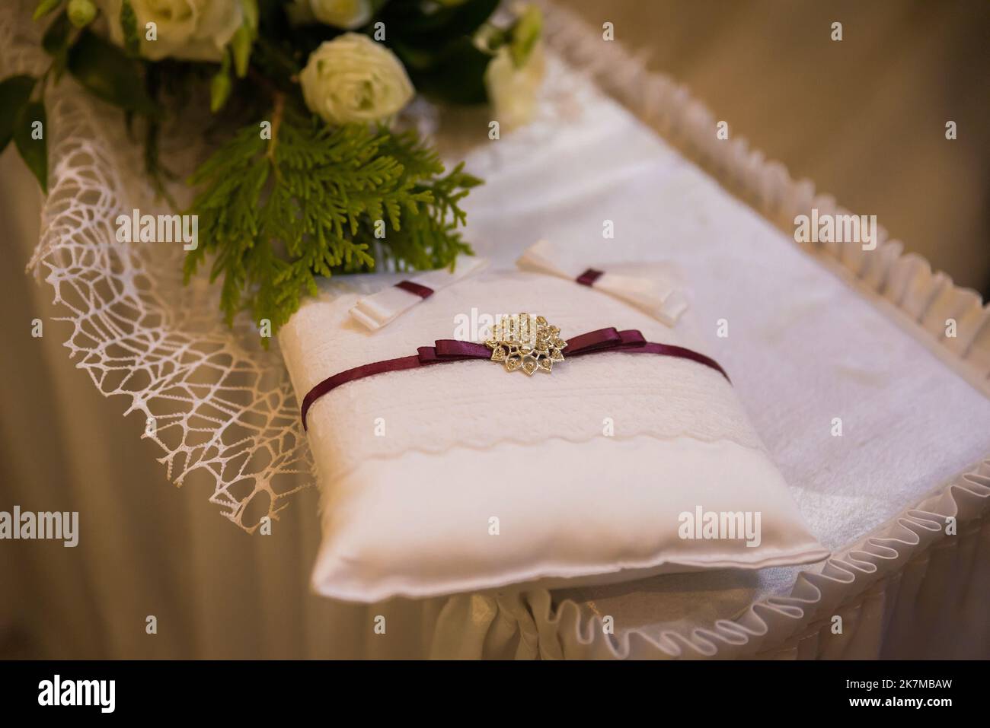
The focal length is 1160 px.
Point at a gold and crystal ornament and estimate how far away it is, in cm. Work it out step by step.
Pixel: (525, 343)
Edge pixels: (485, 341), (561, 350)
Size in pixels = sqrt((561 - 485)**2 + (350 - 341)**2) = 77 px
Actual size ~ 3.1 cm
Depth = focal length * actual size / size in pixels = 1160 * 3.1 / 77 = 46.7 cm
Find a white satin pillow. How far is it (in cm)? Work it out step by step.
Pixel: (528, 453)
Edge pixels: (307, 418), (790, 497)
Size in pixels = sqrt((790 - 307)**2 + (497 - 418)**2) = 489 px
Actual size ~ 18.0 cm
Depth = focal length * actual size / size in pixels = 1160 * 18.0 / 489 = 42.7 cm
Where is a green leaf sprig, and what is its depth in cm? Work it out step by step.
Pixel: (320, 211)
Edge pixels: (199, 233), (478, 182)
Size in pixels = sqrt((478 - 199)**2 + (233 - 182)**2) = 284 px
Actual size ~ 12.6 cm
Depth = focal length * actual size / size in pixels = 1160 * 12.6 / 284 = 51.5 cm
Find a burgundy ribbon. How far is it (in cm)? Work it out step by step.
Pixel: (482, 352)
Edge pixels: (304, 397), (711, 358)
Size in pixels = sqrt((711 - 304)**2 + (397 - 358)**2) = 409 px
Actual size ~ 16.1 cm
Depth = focal length * actual size / size in pixels = 1160 * 16.1 / 409 = 45.7 cm
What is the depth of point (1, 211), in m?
0.599
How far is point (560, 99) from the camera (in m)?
0.742
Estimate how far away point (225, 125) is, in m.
0.648
